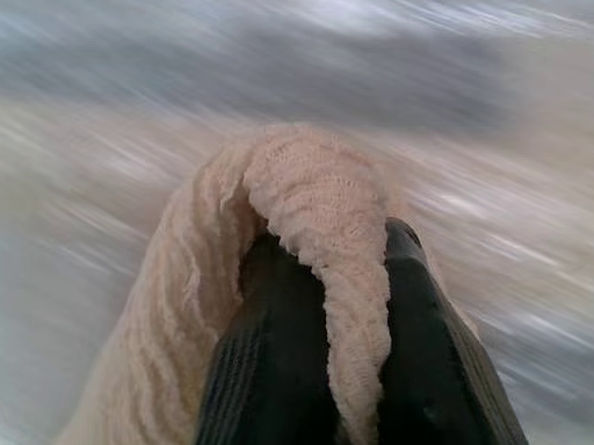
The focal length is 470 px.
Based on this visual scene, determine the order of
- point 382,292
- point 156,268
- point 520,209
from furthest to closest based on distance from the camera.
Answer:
point 520,209 > point 156,268 > point 382,292

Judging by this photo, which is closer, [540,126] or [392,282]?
[392,282]

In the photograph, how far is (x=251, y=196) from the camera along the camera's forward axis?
0.073m

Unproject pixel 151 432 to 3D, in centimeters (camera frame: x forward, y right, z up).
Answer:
(8.5, -2.6, -3.8)

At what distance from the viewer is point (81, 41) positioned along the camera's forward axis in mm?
173

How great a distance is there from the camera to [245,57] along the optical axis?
0.161 metres

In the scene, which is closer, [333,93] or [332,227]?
[332,227]

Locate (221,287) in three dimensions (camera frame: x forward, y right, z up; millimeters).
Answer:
(83, -13, -12)

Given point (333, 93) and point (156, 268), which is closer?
point (156, 268)

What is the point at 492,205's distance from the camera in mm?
134

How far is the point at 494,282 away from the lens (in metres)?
0.131

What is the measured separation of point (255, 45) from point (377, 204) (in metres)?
0.111

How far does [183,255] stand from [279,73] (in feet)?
0.308

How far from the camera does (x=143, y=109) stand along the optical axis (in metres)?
0.158

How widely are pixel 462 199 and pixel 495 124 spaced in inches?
1.07

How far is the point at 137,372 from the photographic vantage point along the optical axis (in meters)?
0.086

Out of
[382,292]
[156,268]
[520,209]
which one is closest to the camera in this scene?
[382,292]

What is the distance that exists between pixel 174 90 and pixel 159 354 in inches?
4.05

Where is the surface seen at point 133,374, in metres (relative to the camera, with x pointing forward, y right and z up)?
(0.086, -0.030, -0.028)

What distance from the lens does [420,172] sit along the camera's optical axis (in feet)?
0.454

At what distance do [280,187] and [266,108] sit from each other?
0.088 m

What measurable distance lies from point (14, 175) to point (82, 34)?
0.059 meters

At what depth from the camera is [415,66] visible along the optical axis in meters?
0.151
